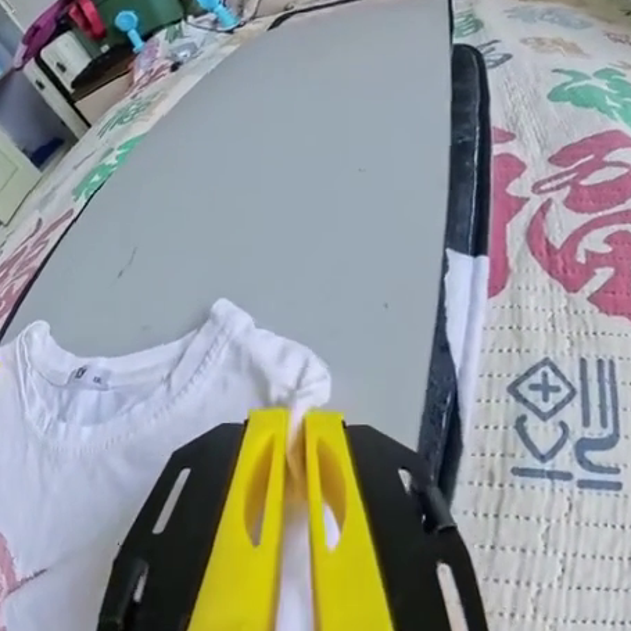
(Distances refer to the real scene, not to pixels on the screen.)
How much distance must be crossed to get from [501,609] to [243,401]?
0.20 metres

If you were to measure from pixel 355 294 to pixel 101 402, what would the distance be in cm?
24.0

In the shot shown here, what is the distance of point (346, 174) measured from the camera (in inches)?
15.76

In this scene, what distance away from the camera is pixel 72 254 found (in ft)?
1.78

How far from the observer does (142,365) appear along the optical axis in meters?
0.33

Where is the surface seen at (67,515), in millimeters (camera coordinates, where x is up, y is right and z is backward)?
(-154, -210, -258)

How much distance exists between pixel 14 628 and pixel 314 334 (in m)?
0.37

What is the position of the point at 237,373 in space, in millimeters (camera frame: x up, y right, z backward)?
(-39, -55, -271)

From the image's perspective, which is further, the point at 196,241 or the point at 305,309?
the point at 196,241

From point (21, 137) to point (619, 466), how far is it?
153.14 inches

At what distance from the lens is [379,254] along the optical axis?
31.4 cm

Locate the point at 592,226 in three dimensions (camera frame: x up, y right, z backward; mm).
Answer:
(89, 232, -292)

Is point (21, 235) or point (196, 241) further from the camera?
point (21, 235)

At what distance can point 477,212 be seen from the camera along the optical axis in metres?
0.32

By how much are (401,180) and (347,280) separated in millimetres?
129

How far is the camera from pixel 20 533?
0.26m

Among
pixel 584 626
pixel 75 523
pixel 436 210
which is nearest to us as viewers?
pixel 584 626

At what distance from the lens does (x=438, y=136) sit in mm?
399

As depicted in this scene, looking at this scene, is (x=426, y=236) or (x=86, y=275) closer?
(x=426, y=236)

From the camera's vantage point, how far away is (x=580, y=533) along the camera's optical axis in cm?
16.7

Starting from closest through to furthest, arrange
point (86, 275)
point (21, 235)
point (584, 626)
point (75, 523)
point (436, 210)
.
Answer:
point (584, 626) → point (75, 523) → point (436, 210) → point (86, 275) → point (21, 235)

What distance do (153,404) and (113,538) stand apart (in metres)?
0.11

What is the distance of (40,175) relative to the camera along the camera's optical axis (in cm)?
265.3
